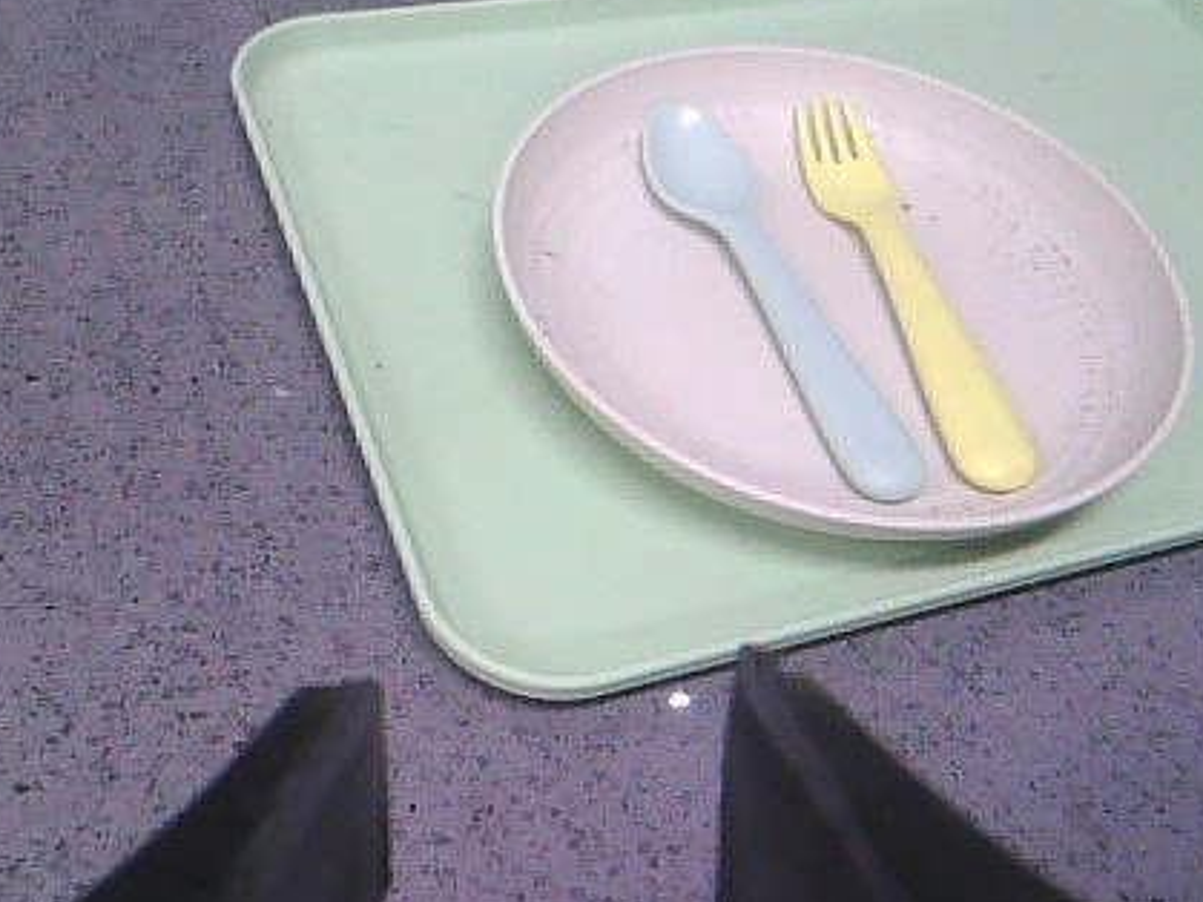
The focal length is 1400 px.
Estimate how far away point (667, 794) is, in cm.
31.3
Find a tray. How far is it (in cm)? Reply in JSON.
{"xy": [567, 570], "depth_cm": 34.7}
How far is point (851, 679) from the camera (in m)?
0.338
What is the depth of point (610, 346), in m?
0.396
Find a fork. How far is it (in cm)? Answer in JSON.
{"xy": [848, 182], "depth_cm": 44.9}
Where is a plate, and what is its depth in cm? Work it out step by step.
Pixel: (630, 303)
Edge pixels: (497, 193), (1183, 394)
Span in pixels = √((1183 - 497)² + (394 - 193)²) = 715 px
True span ≈ 19.4 cm
Depth = focal length · true span / span in pixels = 1400 · 19.4 / 715 = 38.0 cm
